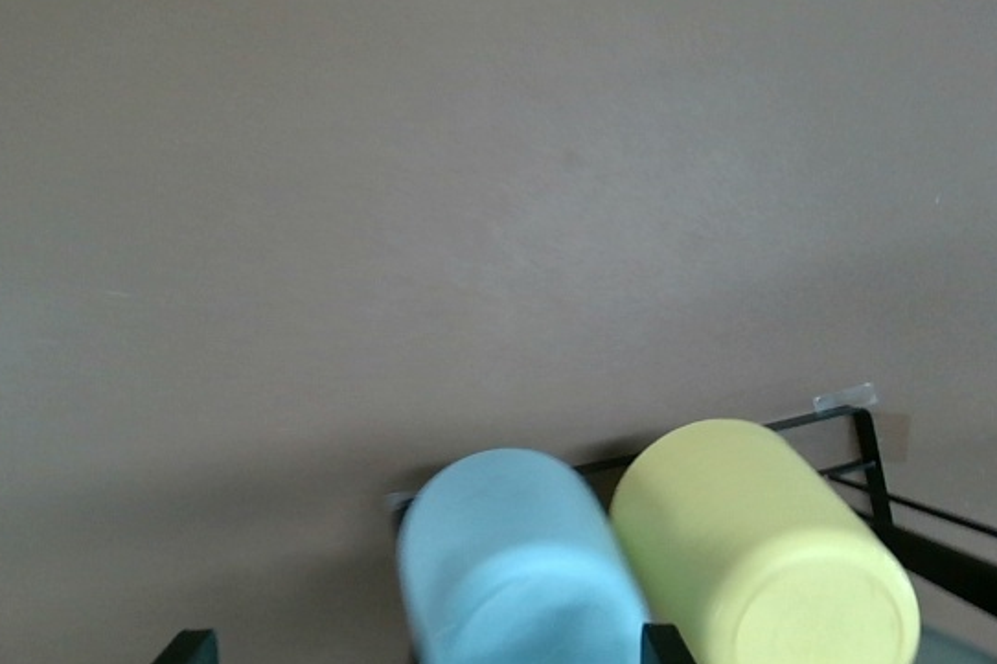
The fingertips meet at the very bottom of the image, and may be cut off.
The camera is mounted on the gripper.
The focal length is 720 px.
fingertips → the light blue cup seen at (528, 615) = 3.2 cm
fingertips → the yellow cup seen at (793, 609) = 8.9 cm
